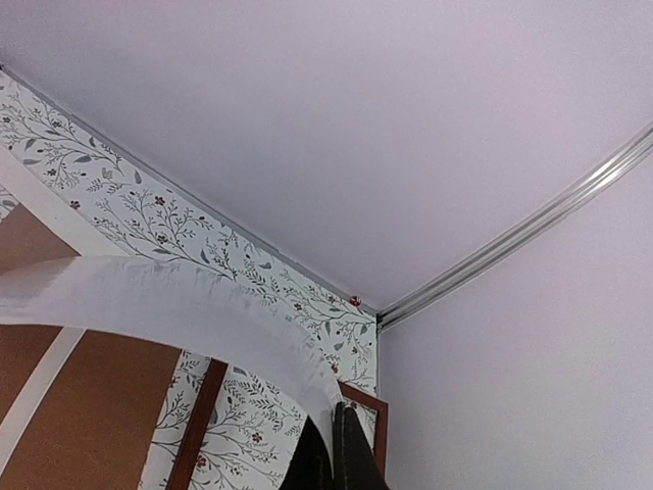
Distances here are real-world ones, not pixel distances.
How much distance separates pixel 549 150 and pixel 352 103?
1.101 ft

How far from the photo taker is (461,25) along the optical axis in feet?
1.239

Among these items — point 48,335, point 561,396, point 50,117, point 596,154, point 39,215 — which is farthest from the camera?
point 596,154

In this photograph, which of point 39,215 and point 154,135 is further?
point 154,135

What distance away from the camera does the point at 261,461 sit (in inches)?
15.55

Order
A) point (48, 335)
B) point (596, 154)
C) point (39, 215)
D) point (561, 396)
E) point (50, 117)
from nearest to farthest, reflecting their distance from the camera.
point (48, 335), point (39, 215), point (561, 396), point (50, 117), point (596, 154)

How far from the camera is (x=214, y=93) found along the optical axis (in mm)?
465

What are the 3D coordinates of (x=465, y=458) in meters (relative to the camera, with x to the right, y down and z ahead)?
(0.215, 0.335, 0.441)

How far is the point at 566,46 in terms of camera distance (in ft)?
1.201

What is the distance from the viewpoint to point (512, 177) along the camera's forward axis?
1.721 ft

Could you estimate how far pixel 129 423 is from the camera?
0.315m

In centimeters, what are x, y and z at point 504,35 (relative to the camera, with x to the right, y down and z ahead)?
(24.2, -28.5, 37.6)

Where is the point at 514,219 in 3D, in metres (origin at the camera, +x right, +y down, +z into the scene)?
(0.347, -0.043, 0.583)

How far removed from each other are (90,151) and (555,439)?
0.823 meters

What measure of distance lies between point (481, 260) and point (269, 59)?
51.5 cm

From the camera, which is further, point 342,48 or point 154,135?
point 154,135

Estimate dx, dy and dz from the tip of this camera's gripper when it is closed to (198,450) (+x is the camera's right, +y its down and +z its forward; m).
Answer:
(-0.154, 0.192, 0.248)

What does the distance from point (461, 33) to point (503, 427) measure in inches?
22.28

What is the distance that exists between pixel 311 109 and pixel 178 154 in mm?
240

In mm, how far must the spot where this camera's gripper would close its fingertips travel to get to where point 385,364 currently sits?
662

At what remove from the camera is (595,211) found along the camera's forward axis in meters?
0.482

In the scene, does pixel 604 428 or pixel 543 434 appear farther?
pixel 543 434

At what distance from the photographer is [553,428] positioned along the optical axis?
0.364 metres

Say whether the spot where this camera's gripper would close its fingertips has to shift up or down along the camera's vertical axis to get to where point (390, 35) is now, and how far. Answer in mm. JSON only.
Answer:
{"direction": "up", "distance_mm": 327}

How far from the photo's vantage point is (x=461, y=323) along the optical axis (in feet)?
2.019

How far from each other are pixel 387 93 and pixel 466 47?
0.437 ft

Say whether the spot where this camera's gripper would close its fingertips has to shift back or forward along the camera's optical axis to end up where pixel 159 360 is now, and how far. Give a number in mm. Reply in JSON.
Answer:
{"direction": "forward", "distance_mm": 293}
